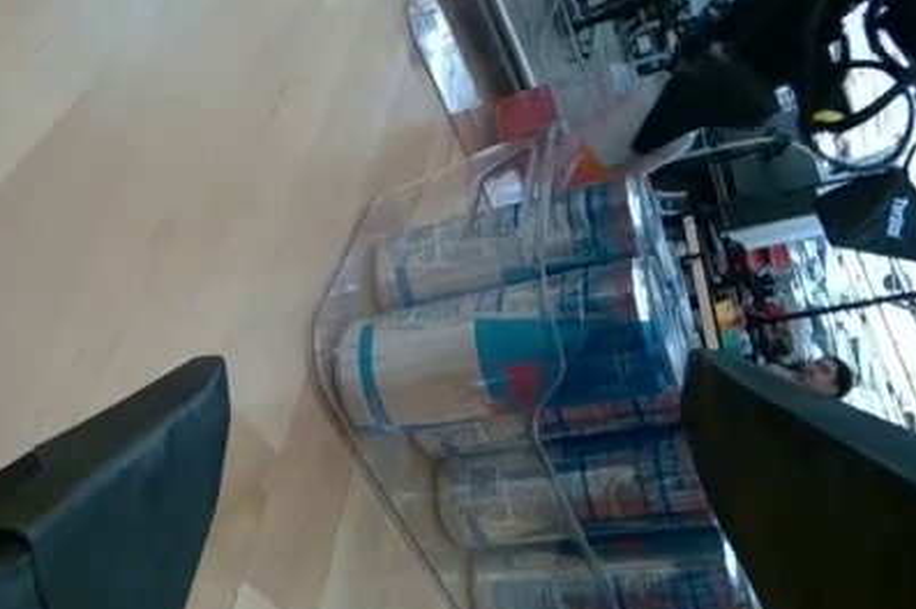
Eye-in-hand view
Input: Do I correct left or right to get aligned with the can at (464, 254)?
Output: Confirmed: right.
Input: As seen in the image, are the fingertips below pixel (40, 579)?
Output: No.
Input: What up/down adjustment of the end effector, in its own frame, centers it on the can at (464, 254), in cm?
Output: Go 6.2cm down.
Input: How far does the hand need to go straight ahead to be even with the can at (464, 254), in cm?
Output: That'd be 22.7cm.
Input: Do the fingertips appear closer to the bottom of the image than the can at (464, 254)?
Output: Yes.
